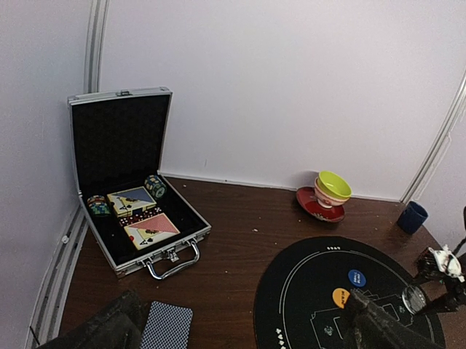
I'm trying to aim at the metal case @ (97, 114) — tell me the sideways and up/down shift. Give it in centimetres. Reply in plain English.
Answer:
The end effector points straight at the metal case after shifting 25.3 cm to the left and 4.2 cm up.
what's the forward distance to the metal case from the fingertips along the tool axis
Give it in centimetres. Reply in plain English.
Answer:
In the pointing direction, the distance still to close between the jaws and the metal case is 32.2 cm.
